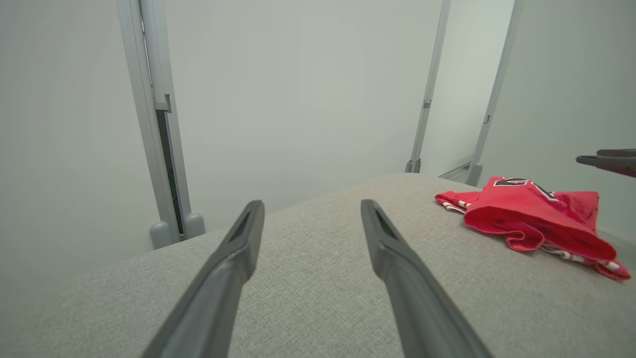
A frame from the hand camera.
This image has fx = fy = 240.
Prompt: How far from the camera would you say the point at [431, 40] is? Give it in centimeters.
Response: Roughly 94.7 cm from the viewpoint.

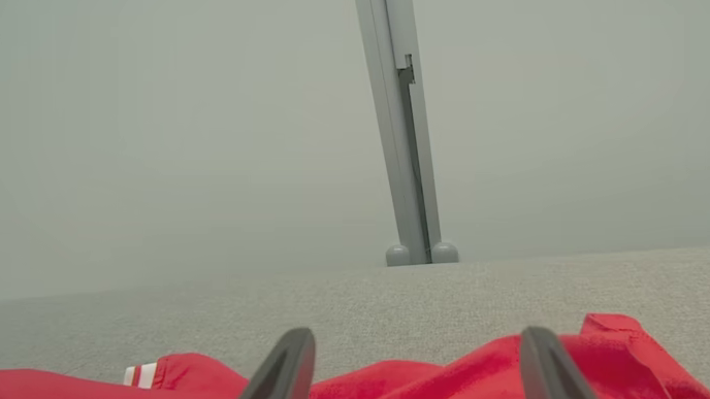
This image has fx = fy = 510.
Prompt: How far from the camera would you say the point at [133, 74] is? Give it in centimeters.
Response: Roughly 78.7 cm from the viewpoint.

